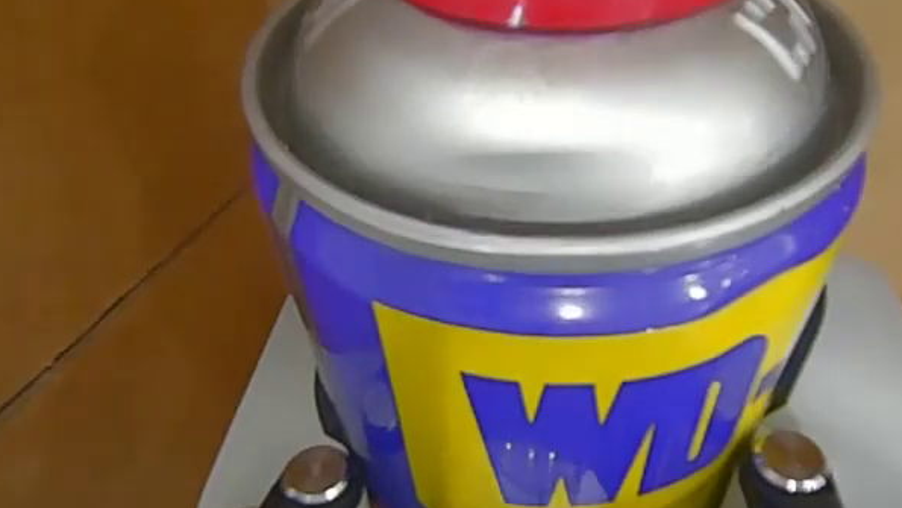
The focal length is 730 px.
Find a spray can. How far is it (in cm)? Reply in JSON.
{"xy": [558, 169], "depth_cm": 5.7}
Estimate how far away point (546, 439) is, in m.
0.070
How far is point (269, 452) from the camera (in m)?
0.093
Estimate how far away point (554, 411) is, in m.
0.067
